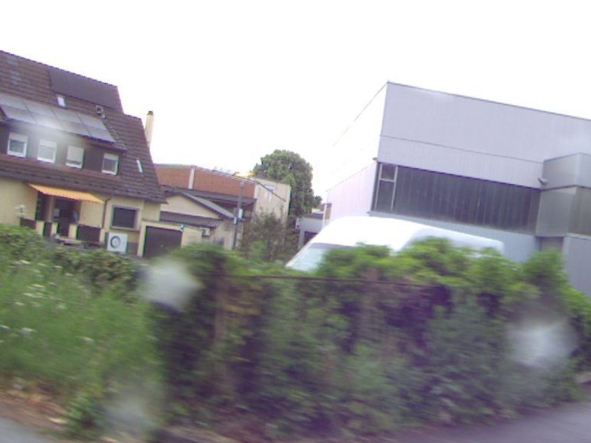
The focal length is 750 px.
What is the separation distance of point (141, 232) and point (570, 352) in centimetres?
3897

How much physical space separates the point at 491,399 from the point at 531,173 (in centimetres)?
4127

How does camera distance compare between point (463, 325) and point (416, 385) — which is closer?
point (416, 385)

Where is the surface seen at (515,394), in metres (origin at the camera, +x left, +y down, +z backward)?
(-2.56, 1.93, -8.39)

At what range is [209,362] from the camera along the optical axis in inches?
213

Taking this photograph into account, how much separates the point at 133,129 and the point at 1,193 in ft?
45.3

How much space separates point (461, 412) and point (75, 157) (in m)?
42.8

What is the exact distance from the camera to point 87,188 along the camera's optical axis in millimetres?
46799

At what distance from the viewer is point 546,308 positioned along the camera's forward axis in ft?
35.2

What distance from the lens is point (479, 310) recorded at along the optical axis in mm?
8828

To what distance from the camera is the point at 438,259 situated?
28.0 feet

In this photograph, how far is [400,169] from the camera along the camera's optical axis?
46863 mm

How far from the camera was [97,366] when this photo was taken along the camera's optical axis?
21.6 ft

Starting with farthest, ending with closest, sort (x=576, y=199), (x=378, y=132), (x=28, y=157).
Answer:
(x=378, y=132), (x=28, y=157), (x=576, y=199)

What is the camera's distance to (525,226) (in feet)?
154

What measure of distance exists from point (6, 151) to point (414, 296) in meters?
40.1

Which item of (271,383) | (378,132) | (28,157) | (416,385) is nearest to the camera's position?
(271,383)

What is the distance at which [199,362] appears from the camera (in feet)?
18.3

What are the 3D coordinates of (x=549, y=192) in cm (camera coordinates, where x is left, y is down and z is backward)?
(-1610, -179, -4616)

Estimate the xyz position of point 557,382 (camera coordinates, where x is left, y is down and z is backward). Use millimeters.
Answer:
(-3809, 2259, -10446)

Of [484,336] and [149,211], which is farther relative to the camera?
[149,211]

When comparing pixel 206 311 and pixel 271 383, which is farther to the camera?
pixel 271 383

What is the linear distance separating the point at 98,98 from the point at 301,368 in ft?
157
